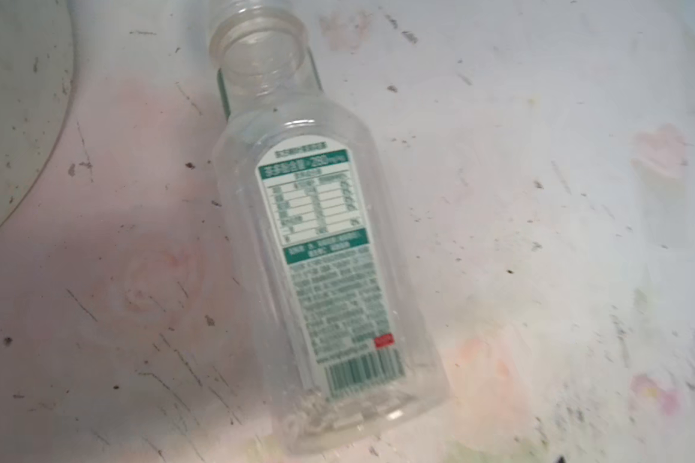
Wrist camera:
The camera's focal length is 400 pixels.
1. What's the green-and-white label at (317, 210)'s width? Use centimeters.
around 2.7 cm
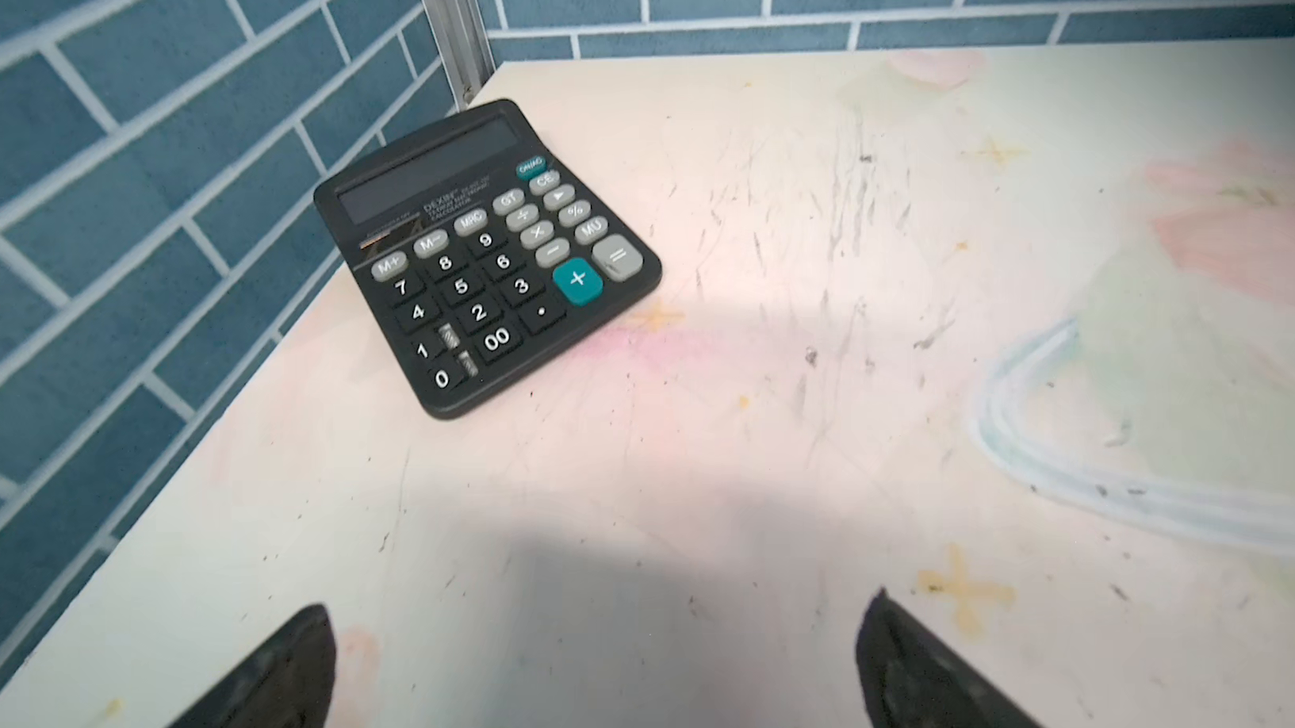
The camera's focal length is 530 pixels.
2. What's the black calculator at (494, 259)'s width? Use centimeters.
around 11.6 cm
